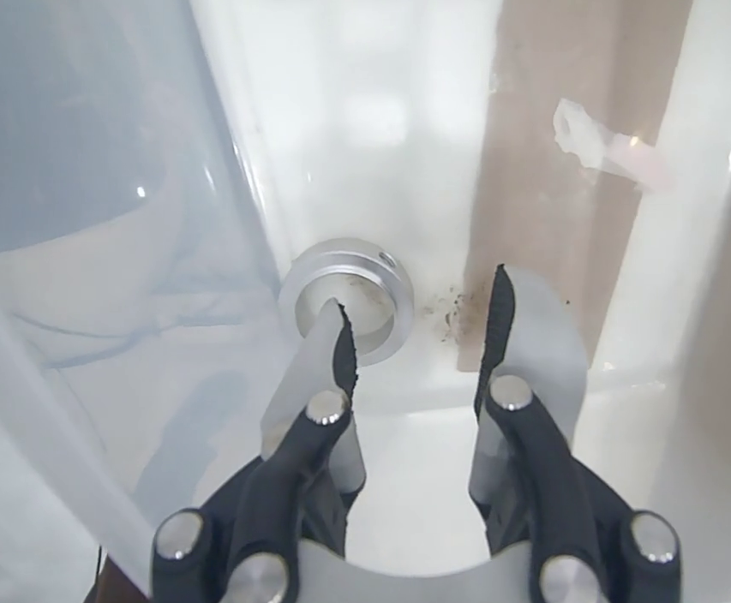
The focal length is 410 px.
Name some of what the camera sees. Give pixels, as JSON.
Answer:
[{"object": "clear bin", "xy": [4, 387]}, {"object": "metal ring", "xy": [398, 302]}]

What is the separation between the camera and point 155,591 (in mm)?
65

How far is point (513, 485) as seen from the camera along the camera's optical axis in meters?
0.074

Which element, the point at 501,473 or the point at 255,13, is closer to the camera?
the point at 501,473

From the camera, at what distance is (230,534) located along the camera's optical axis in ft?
0.241

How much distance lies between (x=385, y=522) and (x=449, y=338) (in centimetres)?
13.8

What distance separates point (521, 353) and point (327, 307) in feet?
0.193

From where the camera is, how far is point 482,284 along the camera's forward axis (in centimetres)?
15.6

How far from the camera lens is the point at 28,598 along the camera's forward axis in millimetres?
1786

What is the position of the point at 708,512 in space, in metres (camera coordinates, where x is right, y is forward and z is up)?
(0.127, 0.131, -0.079)

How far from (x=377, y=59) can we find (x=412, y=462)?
180mm

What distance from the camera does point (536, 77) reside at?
0.390 ft

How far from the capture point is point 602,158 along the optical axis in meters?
0.129

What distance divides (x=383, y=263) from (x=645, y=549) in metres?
0.108

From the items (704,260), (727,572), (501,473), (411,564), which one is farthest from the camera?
(411,564)

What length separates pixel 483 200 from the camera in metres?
0.139

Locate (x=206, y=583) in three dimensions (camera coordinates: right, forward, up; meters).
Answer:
(-0.025, 0.065, -0.044)

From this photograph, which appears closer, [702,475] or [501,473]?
[501,473]
